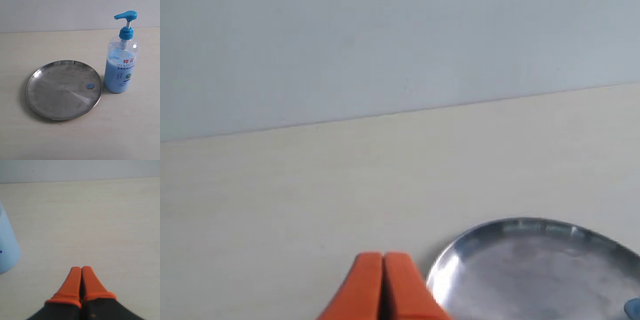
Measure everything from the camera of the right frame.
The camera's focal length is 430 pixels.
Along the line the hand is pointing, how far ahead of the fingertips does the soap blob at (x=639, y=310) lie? 0.246m.
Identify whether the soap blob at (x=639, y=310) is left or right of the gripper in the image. Right.
